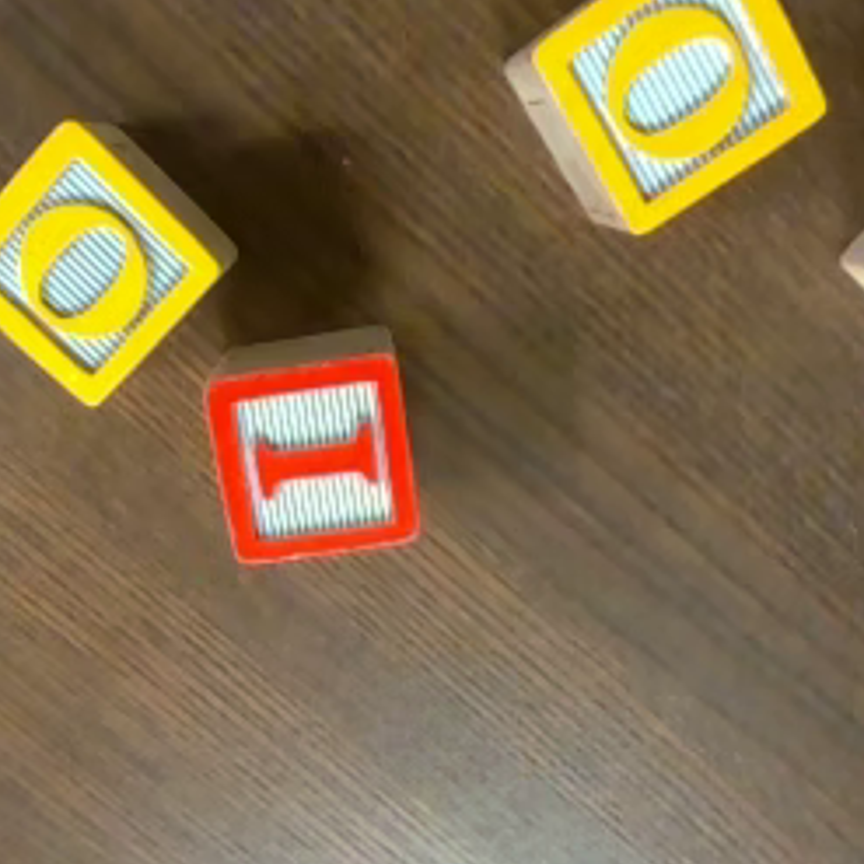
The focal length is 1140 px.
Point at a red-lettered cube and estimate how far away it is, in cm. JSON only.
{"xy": [306, 393], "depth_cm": 17.1}
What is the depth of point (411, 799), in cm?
23.0
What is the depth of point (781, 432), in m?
0.200
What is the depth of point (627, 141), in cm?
15.6
